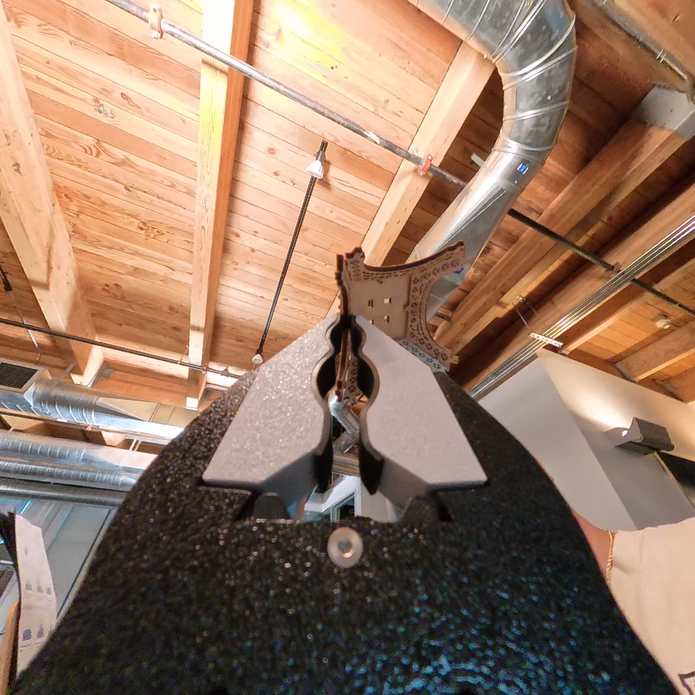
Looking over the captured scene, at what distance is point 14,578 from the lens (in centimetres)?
472.5

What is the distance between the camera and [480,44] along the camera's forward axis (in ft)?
3.855

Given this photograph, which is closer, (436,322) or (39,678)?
(39,678)

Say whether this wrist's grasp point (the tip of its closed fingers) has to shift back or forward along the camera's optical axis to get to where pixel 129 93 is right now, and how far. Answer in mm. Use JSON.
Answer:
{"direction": "forward", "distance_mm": 1682}

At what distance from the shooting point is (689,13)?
1280 millimetres

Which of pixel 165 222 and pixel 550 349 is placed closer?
pixel 165 222

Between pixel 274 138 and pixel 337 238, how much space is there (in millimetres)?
822

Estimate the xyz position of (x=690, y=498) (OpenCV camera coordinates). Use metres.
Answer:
(2.730, 1.207, 2.323)

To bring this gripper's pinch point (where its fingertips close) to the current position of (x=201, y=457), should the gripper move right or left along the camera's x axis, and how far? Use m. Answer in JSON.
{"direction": "left", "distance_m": 0.035}

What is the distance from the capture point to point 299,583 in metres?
0.046

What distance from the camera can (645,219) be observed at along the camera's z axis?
2341mm

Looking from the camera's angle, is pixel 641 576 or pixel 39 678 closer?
pixel 39 678

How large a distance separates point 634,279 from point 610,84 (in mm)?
1361

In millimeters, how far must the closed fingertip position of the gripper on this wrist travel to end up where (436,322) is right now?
3254

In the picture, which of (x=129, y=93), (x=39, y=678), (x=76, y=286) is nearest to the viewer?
(x=39, y=678)

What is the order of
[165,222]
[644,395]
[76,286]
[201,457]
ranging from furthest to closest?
1. [644,395]
2. [76,286]
3. [165,222]
4. [201,457]

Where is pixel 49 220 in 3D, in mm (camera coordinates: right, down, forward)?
(-2337, -992, 2286)

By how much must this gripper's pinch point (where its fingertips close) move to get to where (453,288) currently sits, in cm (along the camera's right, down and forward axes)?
(69.8, -37.5, 177.7)

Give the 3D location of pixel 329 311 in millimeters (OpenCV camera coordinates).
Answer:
(-187, -380, 3043)

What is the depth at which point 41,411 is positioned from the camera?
9.784 ft

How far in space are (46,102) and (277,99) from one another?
1488 millimetres

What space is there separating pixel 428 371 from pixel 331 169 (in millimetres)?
2435

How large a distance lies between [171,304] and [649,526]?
4349mm

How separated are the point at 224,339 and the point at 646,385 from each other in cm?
529.6

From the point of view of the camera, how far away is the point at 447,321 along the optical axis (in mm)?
3128

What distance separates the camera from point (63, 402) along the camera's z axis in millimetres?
2984

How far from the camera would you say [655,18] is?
1.297m
